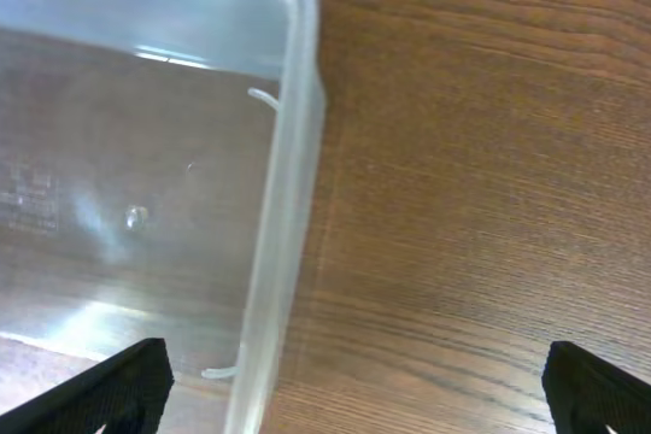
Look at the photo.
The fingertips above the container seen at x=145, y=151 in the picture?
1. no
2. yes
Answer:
1
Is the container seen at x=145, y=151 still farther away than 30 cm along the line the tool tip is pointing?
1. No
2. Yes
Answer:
1
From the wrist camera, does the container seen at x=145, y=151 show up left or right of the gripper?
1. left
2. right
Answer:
1
